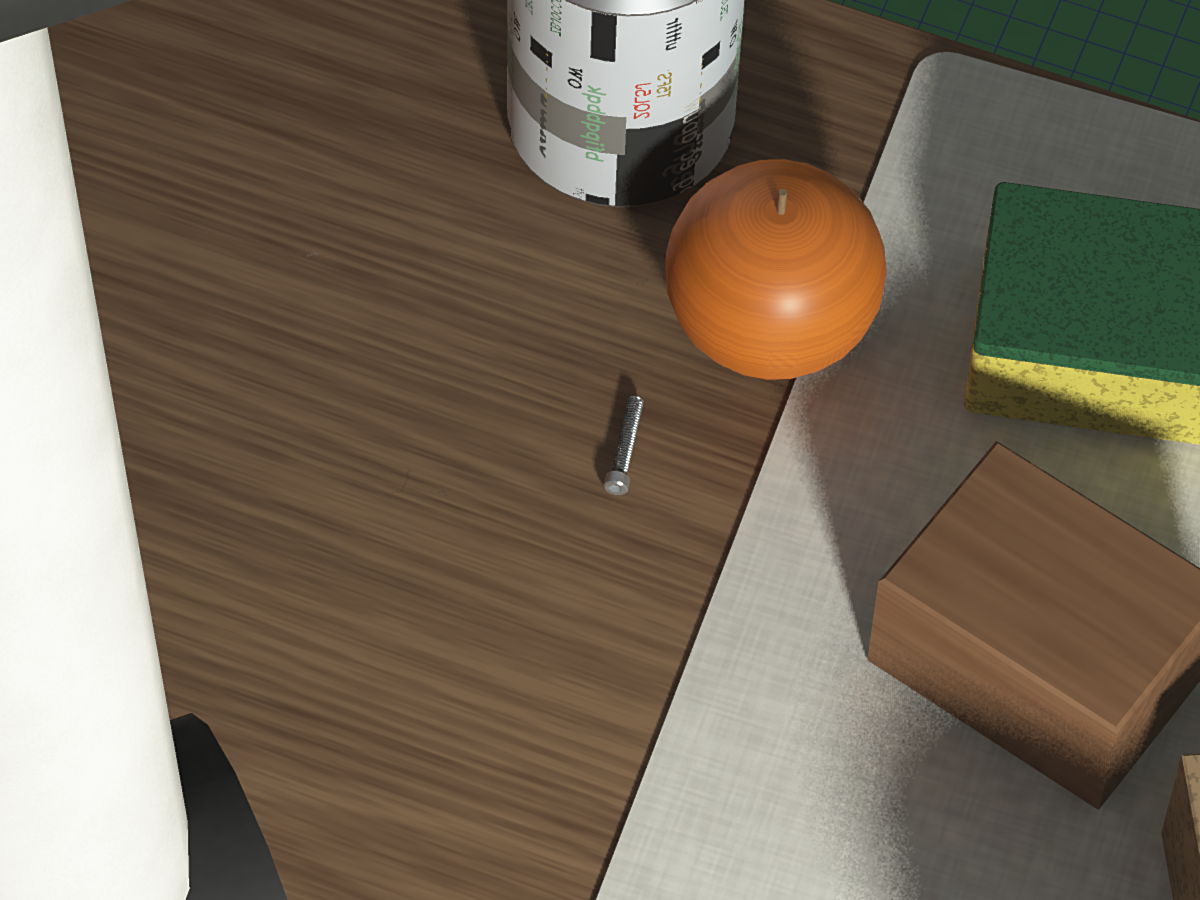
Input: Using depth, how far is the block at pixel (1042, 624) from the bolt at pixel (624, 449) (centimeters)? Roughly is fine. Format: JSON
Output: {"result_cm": 16}
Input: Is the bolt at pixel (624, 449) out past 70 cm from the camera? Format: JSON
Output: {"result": true}
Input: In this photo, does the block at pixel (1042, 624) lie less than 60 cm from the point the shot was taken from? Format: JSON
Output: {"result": false}
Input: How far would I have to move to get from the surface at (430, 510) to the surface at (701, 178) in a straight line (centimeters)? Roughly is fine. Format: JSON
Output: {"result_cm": 15}
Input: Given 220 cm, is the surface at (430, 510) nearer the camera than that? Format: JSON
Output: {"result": true}
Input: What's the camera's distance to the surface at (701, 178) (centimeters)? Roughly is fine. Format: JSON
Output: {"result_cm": 155}
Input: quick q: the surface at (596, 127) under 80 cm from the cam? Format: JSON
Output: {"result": false}
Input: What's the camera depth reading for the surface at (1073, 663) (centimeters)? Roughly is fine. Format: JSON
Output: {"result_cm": 140}
